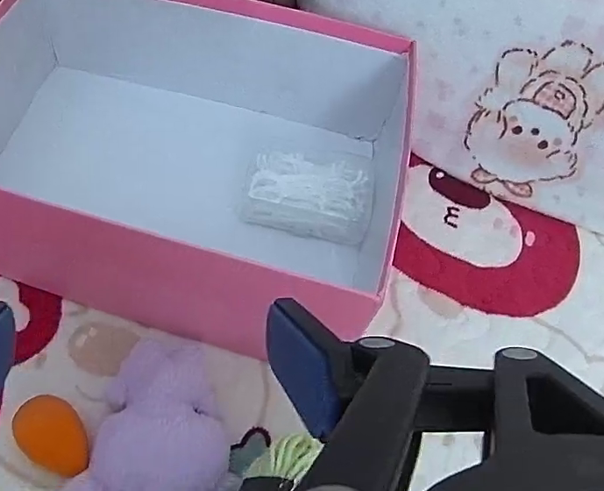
Checking: how far is the point at column 70, row 168 from my camera right now?
(1) 0.164 meters
(2) 0.098 meters
(3) 0.455 meters
(4) 0.273 meters
3
Answer this for the image: the point at column 257, row 255 closer to the camera than the point at column 413, row 379?
(1) No
(2) Yes
1
Which of the point at column 576, row 348 and the point at column 399, row 411 is at the front, depth-wise?
(1) the point at column 399, row 411
(2) the point at column 576, row 348
1
Estimate how far from the lens the point at column 326, row 65 is.
(1) 0.214 meters
(2) 0.459 meters
2
depth of the point at column 444, row 209
(1) 1.007 meters
(2) 0.118 meters
(3) 0.241 meters
(4) 0.493 meters
4
How far does the point at column 257, row 255 sit from the point at column 326, row 65?
(1) 0.096 meters
(2) 0.145 meters
2
